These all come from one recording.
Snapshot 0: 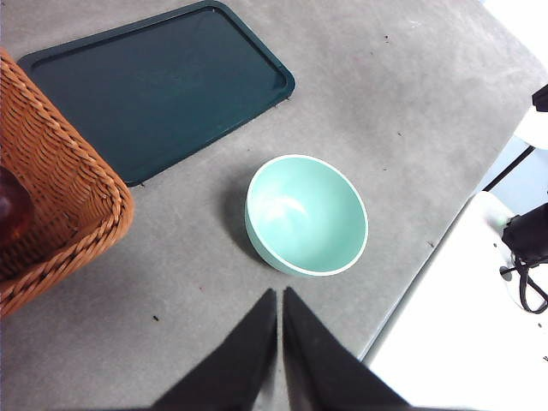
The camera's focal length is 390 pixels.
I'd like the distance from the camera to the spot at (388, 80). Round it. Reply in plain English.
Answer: The camera is 58 centimetres from the spot at (388, 80).
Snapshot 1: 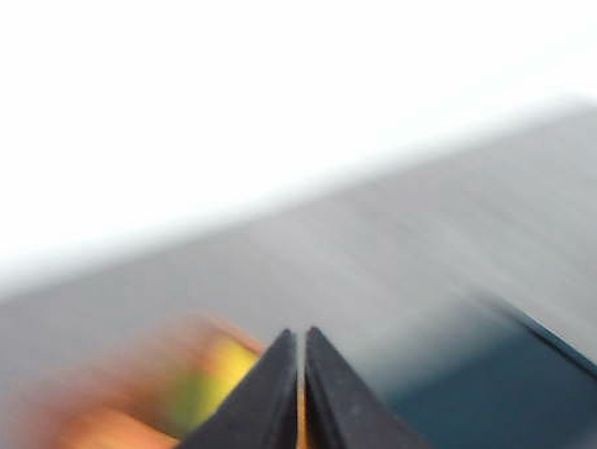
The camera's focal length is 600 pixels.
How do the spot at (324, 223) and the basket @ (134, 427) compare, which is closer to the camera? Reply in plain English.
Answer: Should be the basket @ (134, 427).
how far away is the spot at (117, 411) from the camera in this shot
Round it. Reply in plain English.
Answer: I'd say 50 centimetres.
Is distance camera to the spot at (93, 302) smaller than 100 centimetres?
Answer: yep
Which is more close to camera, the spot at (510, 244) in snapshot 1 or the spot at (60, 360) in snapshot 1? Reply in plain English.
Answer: The spot at (60, 360) in snapshot 1 is closer.
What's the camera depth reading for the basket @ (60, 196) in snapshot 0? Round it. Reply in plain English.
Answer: Its depth is about 31 centimetres.
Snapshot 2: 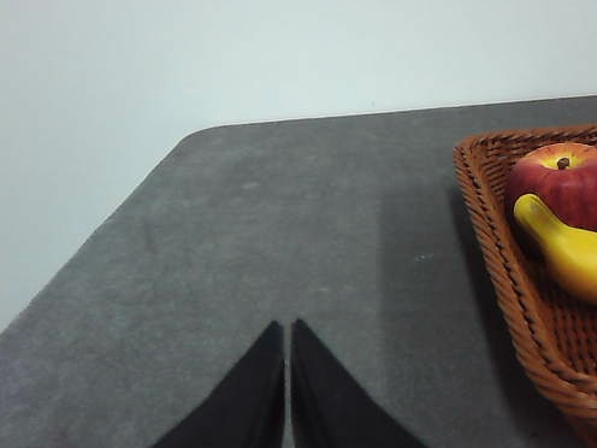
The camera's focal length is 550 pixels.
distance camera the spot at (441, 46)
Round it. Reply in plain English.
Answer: Maybe 68 centimetres.
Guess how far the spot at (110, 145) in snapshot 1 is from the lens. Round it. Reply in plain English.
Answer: It's 69 centimetres away.
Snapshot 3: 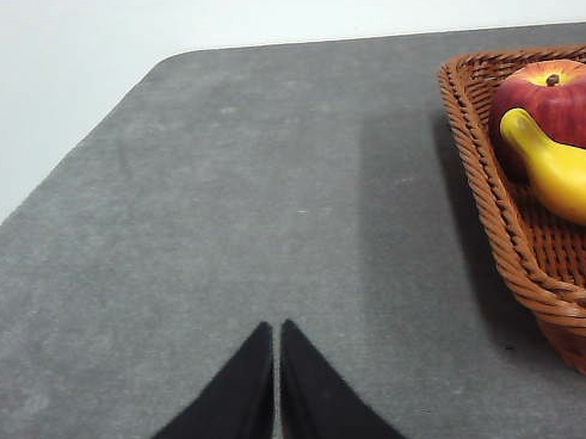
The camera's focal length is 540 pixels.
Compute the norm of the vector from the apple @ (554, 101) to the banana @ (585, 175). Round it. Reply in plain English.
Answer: roughly 6 centimetres
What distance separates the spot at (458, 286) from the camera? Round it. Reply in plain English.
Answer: I'd estimate 30 centimetres.
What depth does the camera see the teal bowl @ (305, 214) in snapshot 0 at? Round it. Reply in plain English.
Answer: Its depth is about 41 centimetres.
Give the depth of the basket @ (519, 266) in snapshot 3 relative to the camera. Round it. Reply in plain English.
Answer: The basket @ (519, 266) in snapshot 3 sits about 22 centimetres away.
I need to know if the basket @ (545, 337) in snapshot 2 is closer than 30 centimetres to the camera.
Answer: yep
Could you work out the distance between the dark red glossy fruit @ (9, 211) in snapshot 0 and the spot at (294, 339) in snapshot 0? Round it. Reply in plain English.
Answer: 24 centimetres
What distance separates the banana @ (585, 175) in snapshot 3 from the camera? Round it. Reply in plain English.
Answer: About 28 centimetres.
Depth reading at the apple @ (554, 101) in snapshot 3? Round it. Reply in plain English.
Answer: Roughly 31 centimetres.
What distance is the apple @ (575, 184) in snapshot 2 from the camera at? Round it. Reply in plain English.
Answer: Around 33 centimetres.
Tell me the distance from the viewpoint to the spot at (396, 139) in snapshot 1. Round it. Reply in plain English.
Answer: The camera is 92 centimetres from the spot at (396, 139) in snapshot 1.
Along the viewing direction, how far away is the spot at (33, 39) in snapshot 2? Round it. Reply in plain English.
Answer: It's 73 centimetres away.
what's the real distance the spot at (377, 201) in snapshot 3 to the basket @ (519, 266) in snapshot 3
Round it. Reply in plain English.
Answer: Best guess: 16 centimetres.
